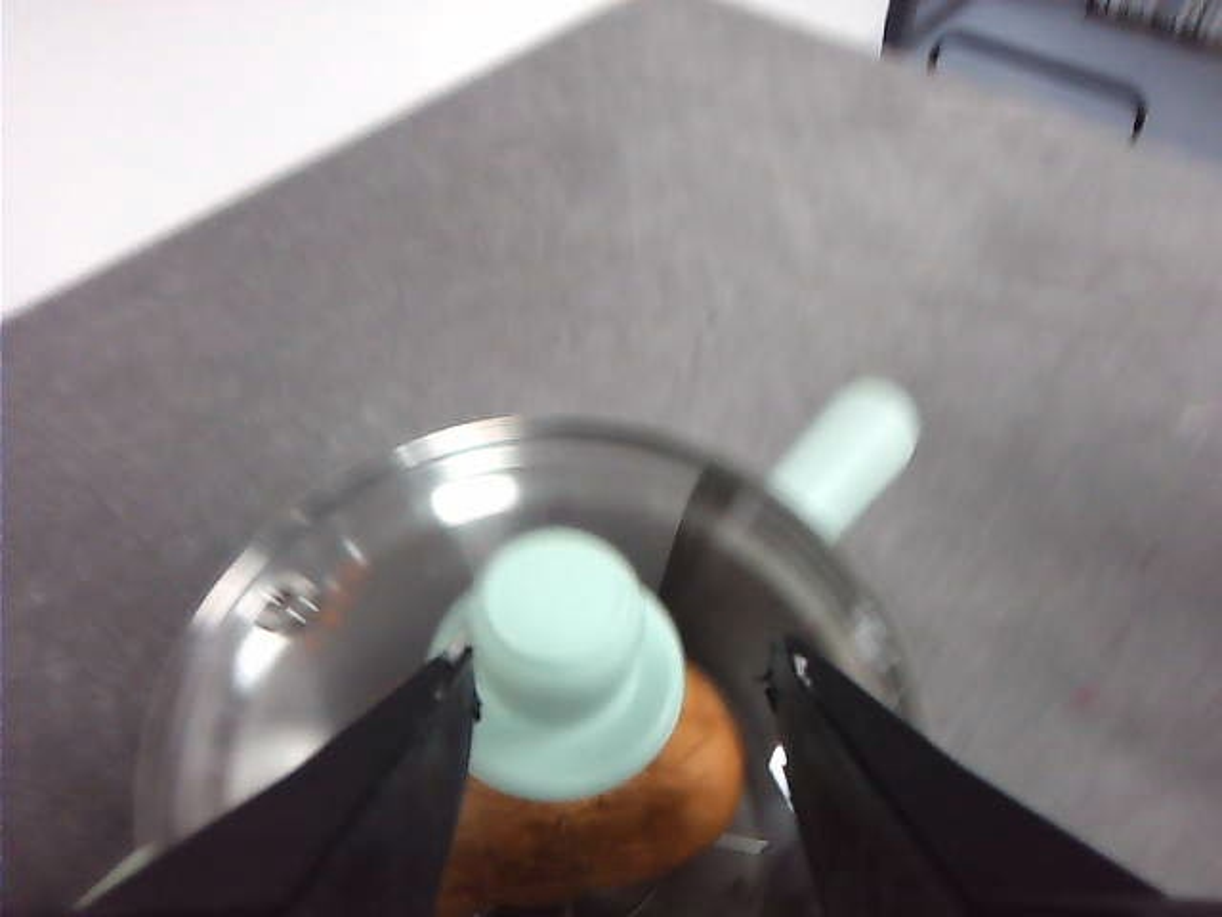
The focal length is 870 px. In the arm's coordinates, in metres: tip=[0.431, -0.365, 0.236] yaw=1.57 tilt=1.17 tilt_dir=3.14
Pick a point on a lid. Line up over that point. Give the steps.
Lid: pixel (325, 616)
Where the gripper would land: (632, 894)
Offset right in the image ≈ -0.071 m
Offset up in the image ≈ 0.054 m
Image right, in the arm's axes = (cos(yaw), sin(yaw)) = (cos(1.57), sin(1.57)) = (0.001, 1.000)
Image up, in the arm's axes = (-sin(yaw), cos(yaw)) = (-1.000, 0.001)
Move = offset right * image right + offset up * image up = -0.071 * (0.001, 1.000) + 0.054 * (-1.000, 0.001) = (-0.054, -0.071) m
Target = tip + move = (0.431, -0.365) + (-0.054, -0.071) = (0.377, -0.436) m
Length of the move = sqrt((-0.054)^2 + (-0.071)^2) = 0.089 m
Already lined up (within 0.02 m)? 0.089 >= 0.02, so no
